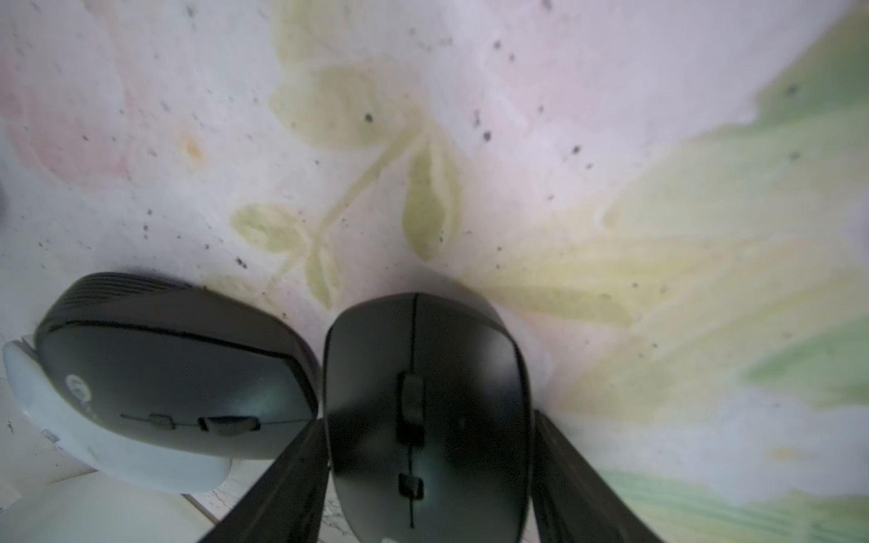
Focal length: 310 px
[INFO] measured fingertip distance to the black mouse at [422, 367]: 34 millimetres
